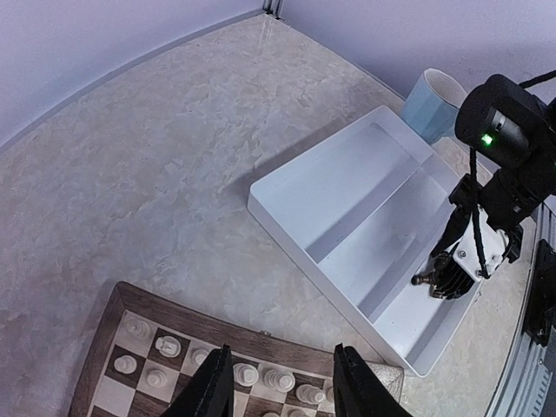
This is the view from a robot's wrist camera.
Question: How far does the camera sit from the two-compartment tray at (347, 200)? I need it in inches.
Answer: roughly 14 inches

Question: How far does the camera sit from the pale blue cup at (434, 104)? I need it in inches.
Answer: roughly 14 inches

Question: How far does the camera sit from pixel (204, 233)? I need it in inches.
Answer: roughly 12 inches

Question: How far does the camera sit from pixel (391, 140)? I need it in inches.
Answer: roughly 17 inches

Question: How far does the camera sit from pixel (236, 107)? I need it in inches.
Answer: roughly 16 inches

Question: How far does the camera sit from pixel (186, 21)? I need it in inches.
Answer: roughly 19 inches

